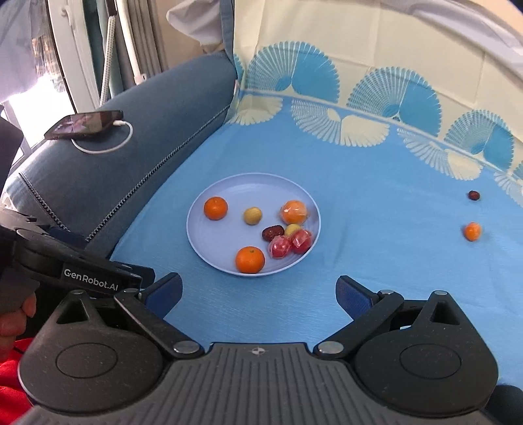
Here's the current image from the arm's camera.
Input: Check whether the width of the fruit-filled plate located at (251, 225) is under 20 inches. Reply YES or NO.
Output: YES
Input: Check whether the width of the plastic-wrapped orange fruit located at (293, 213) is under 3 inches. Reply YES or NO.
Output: YES
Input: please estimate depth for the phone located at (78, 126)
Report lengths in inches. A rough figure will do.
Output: 12 inches
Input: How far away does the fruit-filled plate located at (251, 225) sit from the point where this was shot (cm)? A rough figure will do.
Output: 38 centimetres
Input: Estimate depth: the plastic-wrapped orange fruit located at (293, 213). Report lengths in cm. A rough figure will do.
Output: 36 centimetres
